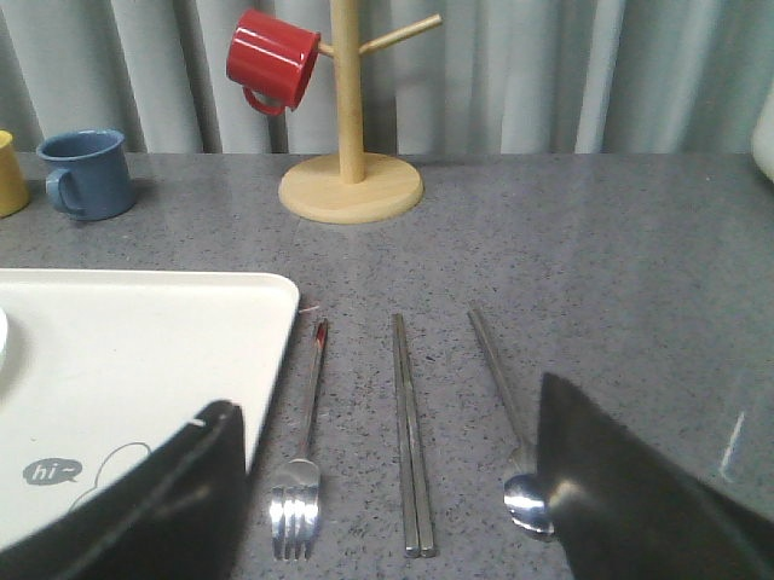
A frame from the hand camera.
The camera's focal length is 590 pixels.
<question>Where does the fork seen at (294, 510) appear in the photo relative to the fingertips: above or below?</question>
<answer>below</answer>
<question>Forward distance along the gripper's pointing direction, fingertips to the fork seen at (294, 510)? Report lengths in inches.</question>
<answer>approx. 5.7 inches</answer>
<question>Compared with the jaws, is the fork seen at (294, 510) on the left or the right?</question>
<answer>left</answer>
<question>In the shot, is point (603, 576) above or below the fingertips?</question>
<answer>below</answer>
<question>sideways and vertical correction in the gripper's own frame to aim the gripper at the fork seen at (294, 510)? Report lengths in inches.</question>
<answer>left: 1.9 inches / down: 5.8 inches</answer>
